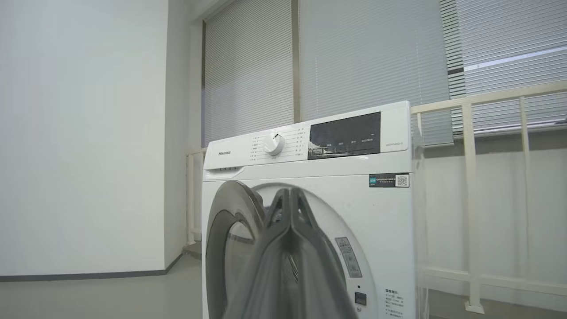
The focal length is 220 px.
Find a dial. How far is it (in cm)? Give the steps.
Position in the image: (274, 141)
Opposite edges: (264, 137), (282, 149)
Size in the image = sqrt((282 - 264)**2 + (149 - 137)**2) = 22 px
Real size ~ 5.0 cm
Depth = focal length * real size / size in the image = 220 * 5.0 / 22 = 50.0 cm
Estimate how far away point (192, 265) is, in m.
1.598
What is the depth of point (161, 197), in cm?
149.3
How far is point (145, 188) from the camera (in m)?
1.459
